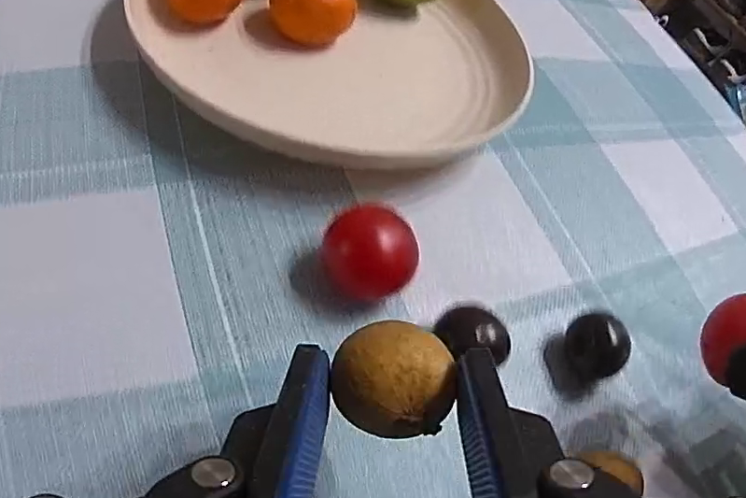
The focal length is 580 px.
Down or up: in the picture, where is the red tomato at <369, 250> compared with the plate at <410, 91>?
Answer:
down
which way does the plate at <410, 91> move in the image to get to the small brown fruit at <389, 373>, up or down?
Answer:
down
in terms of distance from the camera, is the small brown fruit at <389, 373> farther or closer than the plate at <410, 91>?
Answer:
closer
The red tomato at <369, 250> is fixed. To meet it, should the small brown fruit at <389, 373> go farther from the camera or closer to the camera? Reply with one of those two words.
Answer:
farther
